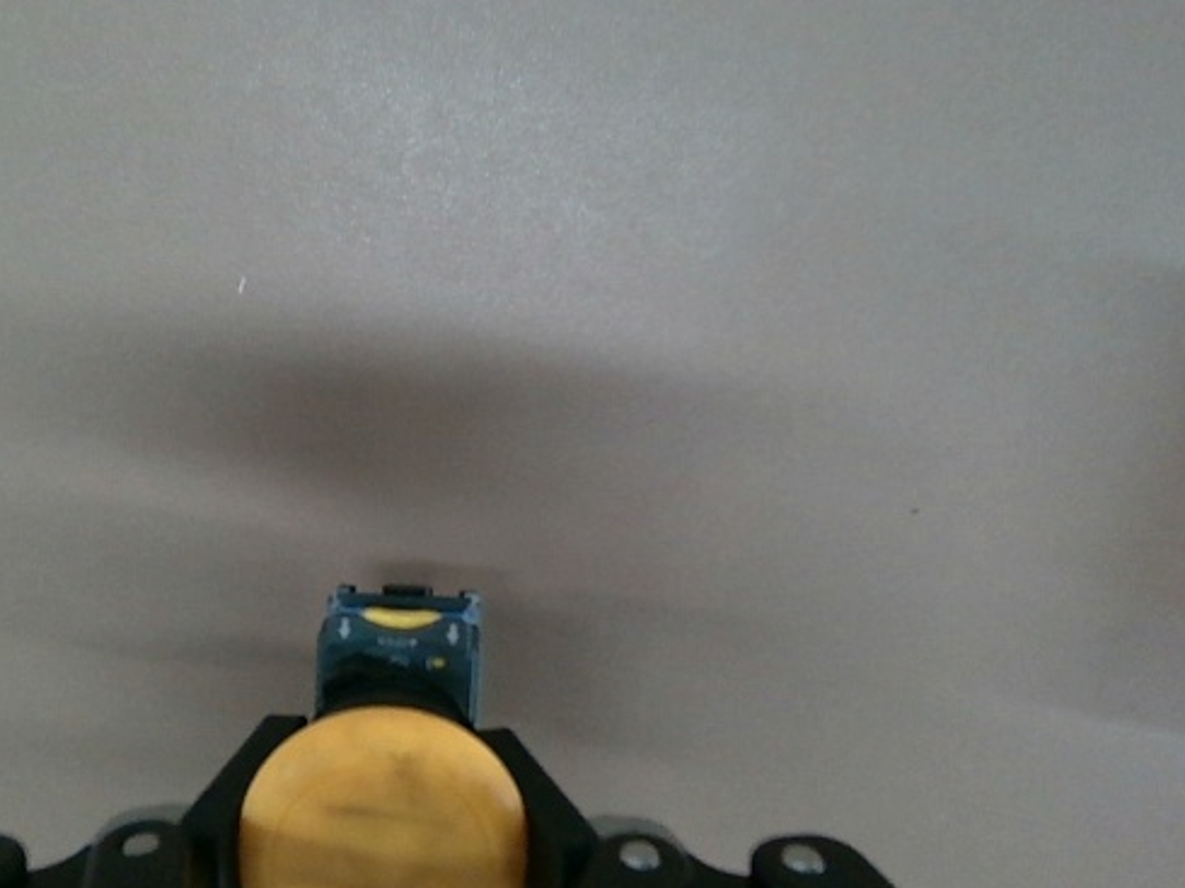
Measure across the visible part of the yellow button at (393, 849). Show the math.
True size ≈ 3.7 cm
Opposite edges: (240, 849), (523, 849)
Size in the image = 523 - 240 = 283 px
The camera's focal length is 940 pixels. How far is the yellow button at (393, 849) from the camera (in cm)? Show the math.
Distance from the camera = focal length · true size / size in the image = 940 · 3.7 / 283 = 12.3 cm
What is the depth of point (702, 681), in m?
0.233
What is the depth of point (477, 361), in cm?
22.0
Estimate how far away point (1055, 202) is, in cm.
21.6
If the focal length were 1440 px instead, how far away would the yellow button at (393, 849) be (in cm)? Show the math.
Distance from the camera = focal length · true size / size in the image = 1440 · 3.7 / 283 = 18.8 cm
